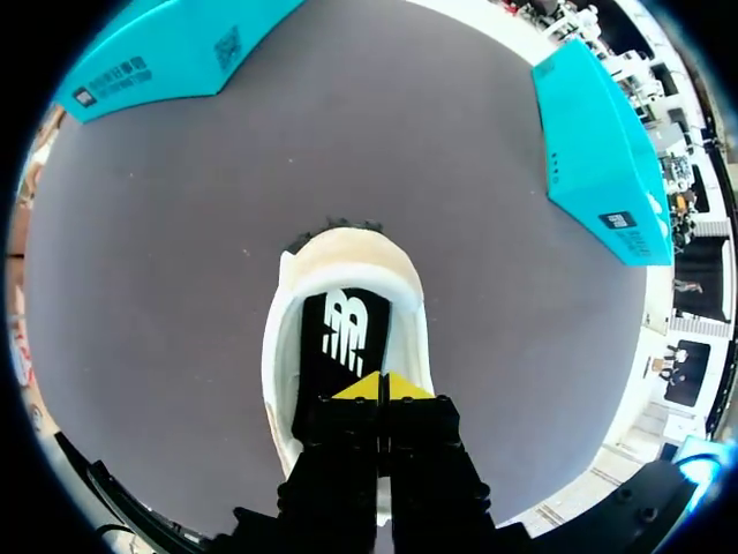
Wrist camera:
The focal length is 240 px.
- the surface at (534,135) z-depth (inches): 9.8
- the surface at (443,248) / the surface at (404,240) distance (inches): 1.5
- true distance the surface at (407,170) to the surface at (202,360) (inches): 9.9
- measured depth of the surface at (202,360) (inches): 6.4
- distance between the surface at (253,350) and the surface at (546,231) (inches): 13.6
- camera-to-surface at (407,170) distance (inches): 8.0
